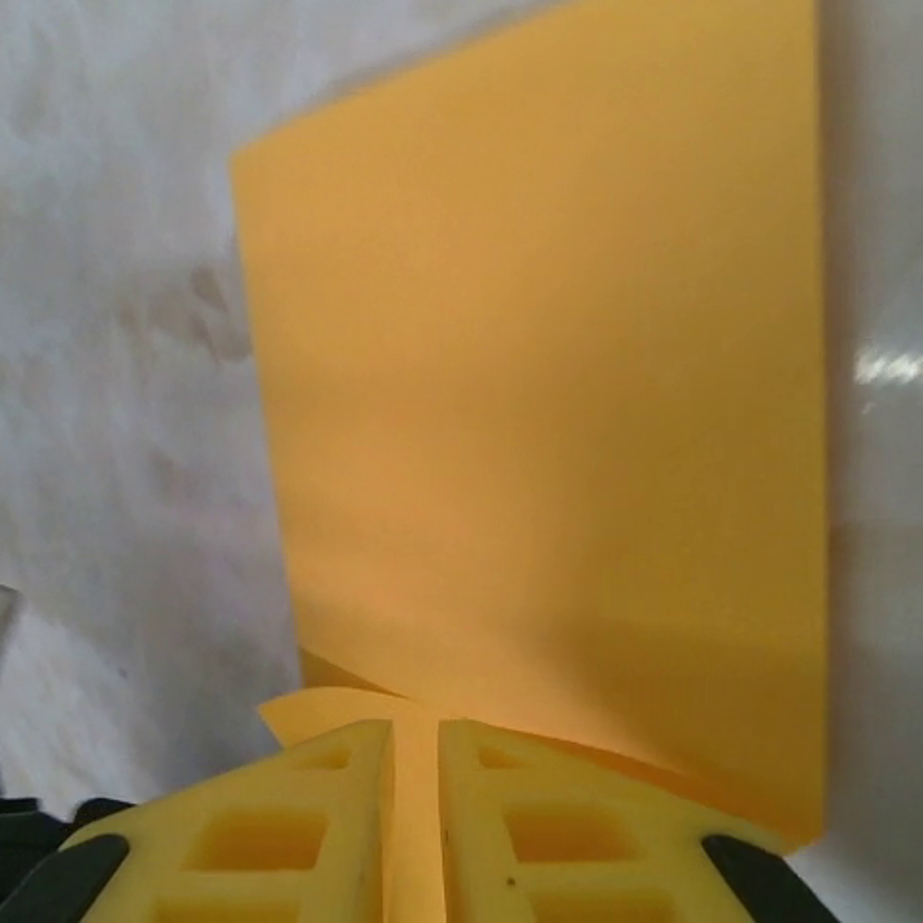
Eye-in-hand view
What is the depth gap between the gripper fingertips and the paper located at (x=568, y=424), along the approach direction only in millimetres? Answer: About 25 mm
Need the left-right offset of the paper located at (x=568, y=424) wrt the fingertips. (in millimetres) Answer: Right by 20 mm
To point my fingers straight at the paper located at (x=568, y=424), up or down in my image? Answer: Up
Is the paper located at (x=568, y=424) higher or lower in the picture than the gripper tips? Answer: Higher
